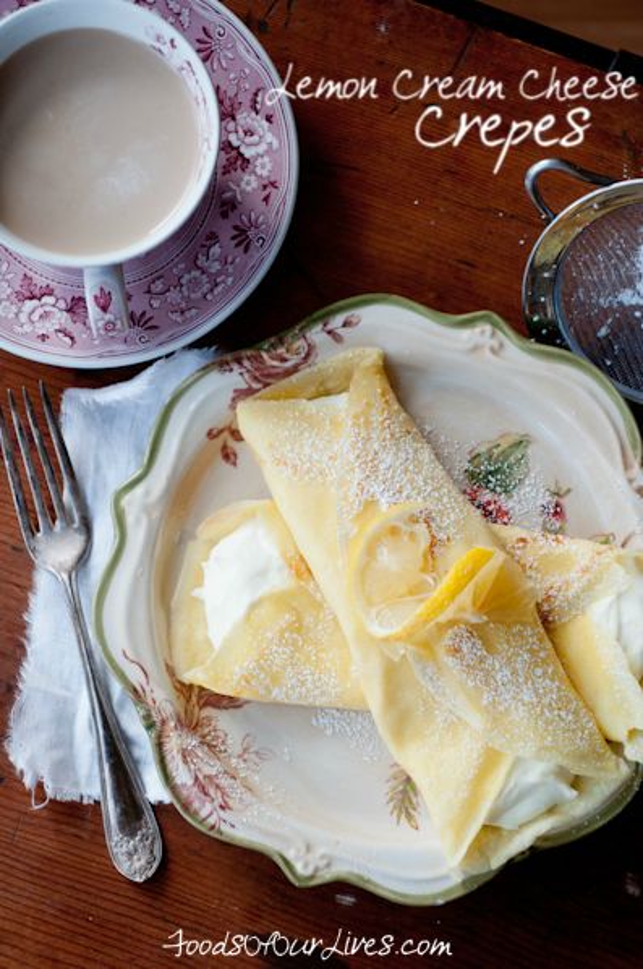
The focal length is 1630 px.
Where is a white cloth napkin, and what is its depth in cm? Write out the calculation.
Pixel: (49, 623)
Edge pixels: (46, 801), (123, 383)
Size in the image = sqrt((123 - 46)^2 + (801 - 383)^2) = 425 px
Physical size: about 17.0 cm
Depth = focal length * physical size / size in the image = 1630 * 17.0 / 425 = 65.2 cm
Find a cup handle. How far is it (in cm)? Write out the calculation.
Pixel: (106, 300)
Edge pixels: (102, 266), (110, 334)
Size in the image = sqrt((110 - 102)^2 + (334 - 266)^2) = 68 px
Physical size: about 2.6 cm
Depth = focal length * physical size / size in the image = 1630 * 2.6 / 68 = 62.3 cm
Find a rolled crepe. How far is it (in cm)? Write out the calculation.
Pixel: (452, 593)
Edge pixels: (302, 375), (545, 827)
Size in the image = sqrt((545 - 302)^2 + (827 - 375)^2) = 513 px
Physical size: about 19.1 cm
Depth = focal length * physical size / size in the image = 1630 * 19.1 / 513 = 60.7 cm
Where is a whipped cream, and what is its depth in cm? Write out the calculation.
Pixel: (240, 577)
Edge pixels: (208, 634), (266, 529)
Size in the image = sqrt((266 - 208)^2 + (634 - 529)^2) = 120 px
Physical size: about 4.6 cm
Depth = focal length * physical size / size in the image = 1630 * 4.6 / 120 = 62.5 cm
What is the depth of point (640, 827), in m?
0.644
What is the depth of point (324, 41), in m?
0.662
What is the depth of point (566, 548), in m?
0.617
